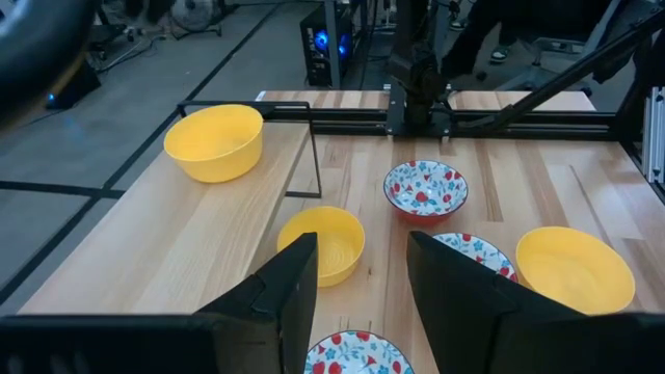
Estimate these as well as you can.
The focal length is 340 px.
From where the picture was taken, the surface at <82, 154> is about 224.5 cm away.
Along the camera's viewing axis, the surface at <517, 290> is 6.8 cm out.
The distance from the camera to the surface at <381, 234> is 51.0 cm.
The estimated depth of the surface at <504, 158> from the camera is 60.7 cm.
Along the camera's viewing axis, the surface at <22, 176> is 211.9 cm out.
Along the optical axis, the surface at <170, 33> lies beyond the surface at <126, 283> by 347.0 cm.
